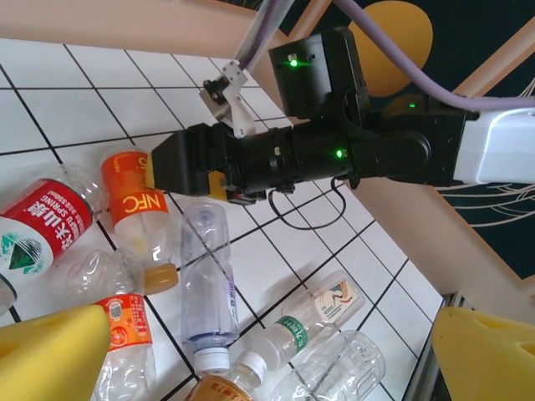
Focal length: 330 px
Which side would I find the orange NFC bottle at (138, 206) on relative to my fingers, left or right?
=> Left
The green label at (294, 326) — depth?
=> 353 mm
With depth held fixed, what translation aligns the gripper with the green label at (294, 326)?
=> Right: 28 mm / down: 203 mm
Would a 100 mm advance of the TCP along its approach vector fall short of the orange NFC bottle at (138, 206)?
=> Yes
